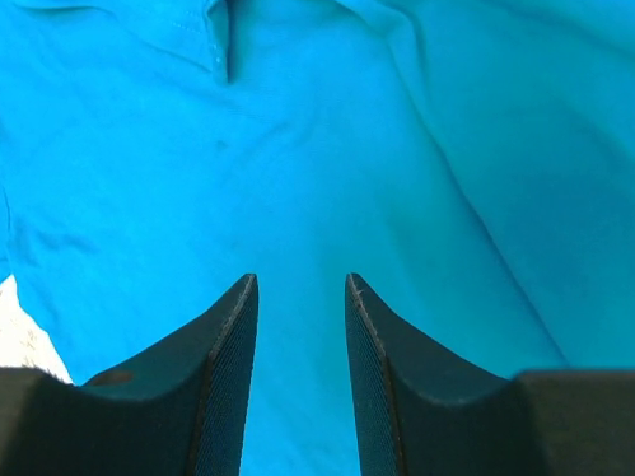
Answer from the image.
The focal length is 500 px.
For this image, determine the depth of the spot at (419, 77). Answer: That's 190 mm.
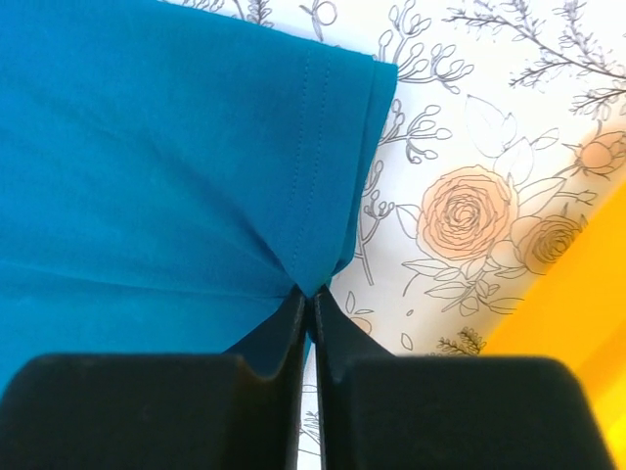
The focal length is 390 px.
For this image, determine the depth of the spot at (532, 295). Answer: That's 164 mm.
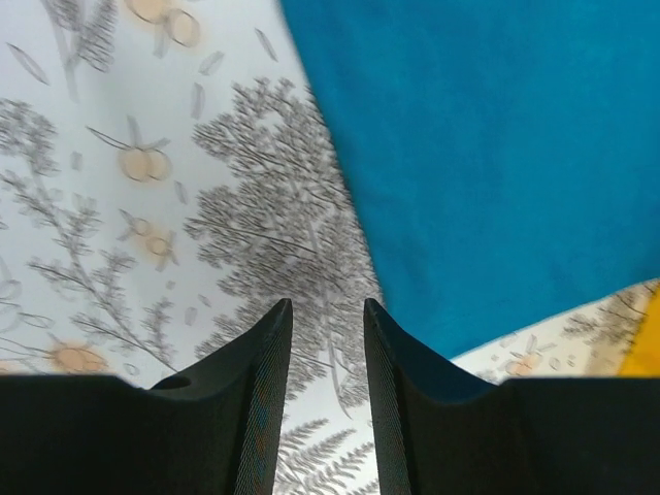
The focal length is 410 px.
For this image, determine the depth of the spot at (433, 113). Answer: That's 133 mm.
